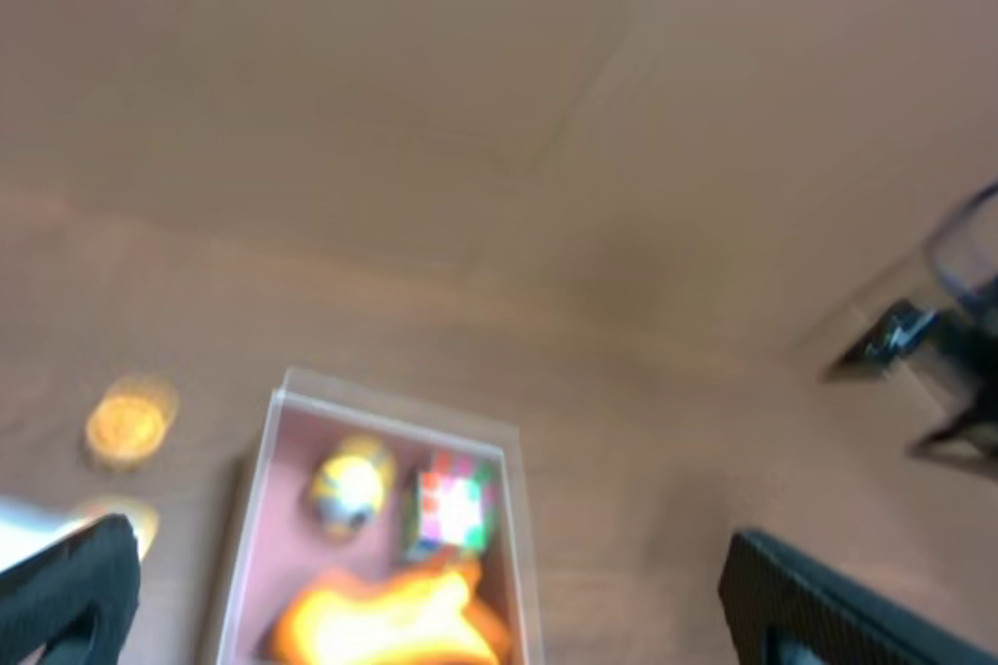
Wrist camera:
lateral move to align with the round yellow toy seen at 353,477 - 2 inches to the left
finger-to-multicoloured puzzle cube gap - 16 inches
forward TCP travel left to the round yellow toy seen at 353,477 - 11 inches
